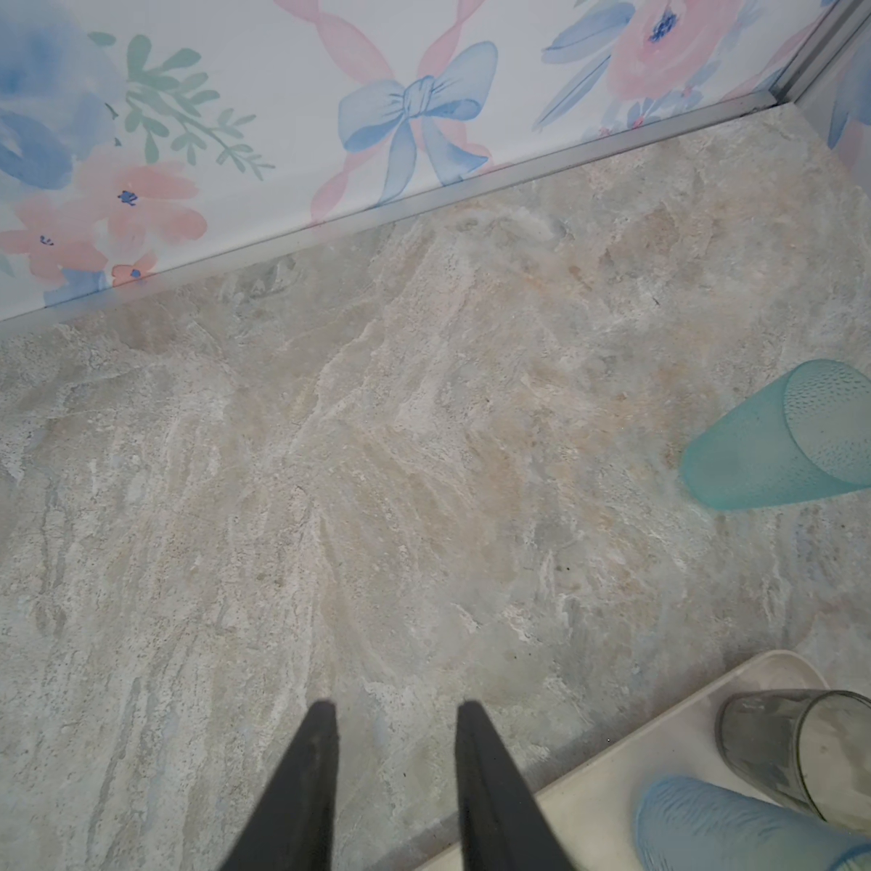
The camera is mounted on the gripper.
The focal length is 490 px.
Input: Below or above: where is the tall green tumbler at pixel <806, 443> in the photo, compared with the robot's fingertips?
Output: above
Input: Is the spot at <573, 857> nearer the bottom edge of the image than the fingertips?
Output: yes
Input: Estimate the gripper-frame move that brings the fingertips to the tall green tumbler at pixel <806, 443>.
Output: right 24.7 centimetres; down 4.7 centimetres; forward 20.4 centimetres
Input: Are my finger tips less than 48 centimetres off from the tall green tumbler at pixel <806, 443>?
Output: yes
